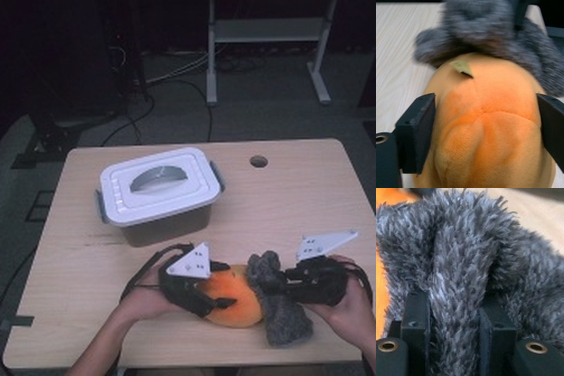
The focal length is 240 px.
**Question:** How far away from the viewer does the grey fuzz at <467, 256> sit?
A) 0.024 metres
B) 0.078 metres
C) 0.014 metres
D) 0.043 metres
**Answer:** B)

**Question:** What distance is the spot at pixel <500, 256> from the camera at?
A) 0.027 metres
B) 0.086 metres
C) 0.154 metres
D) 0.048 metres
**Answer:** B)

**Question:** Please tell me the depth of the spot at pixel <459, 232> as seen from the camera.
A) 0.078 metres
B) 0.013 metres
C) 0.023 metres
D) 0.043 metres
**Answer:** A)

**Question:** How far apart, point to point, are the spot at pixel <459, 232> and the grey fuzz at <467, 256>?
**Answer:** 0.008 metres

**Question:** Based on this photo, what's the distance between the spot at pixel <500, 256> and the spot at pixel <397, 223>?
A) 0.076 metres
B) 0.036 metres
**Answer:** B)

**Question:** how far away is the spot at pixel <415, 271> from the camera in this shot
A) 0.082 metres
B) 0.051 metres
**Answer:** A)

**Question:** Where along the depth axis is the spot at pixel <544, 361>, counting from the camera?
A) 0.065 metres
B) 0.109 metres
**Answer:** A)

**Question:** Estimate the real-world distance between the spot at pixel <415, 271> and the spot at pixel <544, 361>.
A) 0.021 metres
B) 0.047 metres
C) 0.031 metres
D) 0.071 metres
**Answer:** B)

